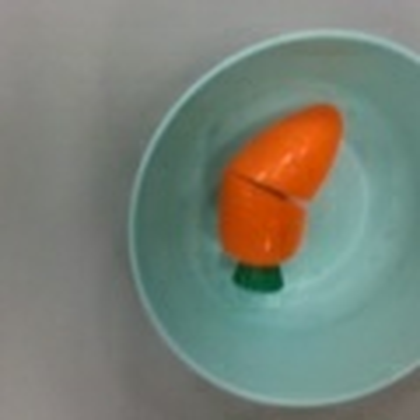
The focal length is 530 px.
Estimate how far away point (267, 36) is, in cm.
22.1
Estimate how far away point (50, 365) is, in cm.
23.7
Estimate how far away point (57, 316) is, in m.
0.23
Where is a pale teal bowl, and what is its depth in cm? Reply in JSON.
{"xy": [344, 327], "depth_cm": 22.2}
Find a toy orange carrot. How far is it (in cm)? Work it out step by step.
Position in the image: (260, 222)
Edge pixels: (235, 274), (302, 109)
Size in the image = √((302 - 235)² + (274 - 109)²) = 178 px
True size ≈ 6.9 cm
Distance from the camera = focal length · true size / size in the image = 530 · 6.9 / 178 = 20.5 cm
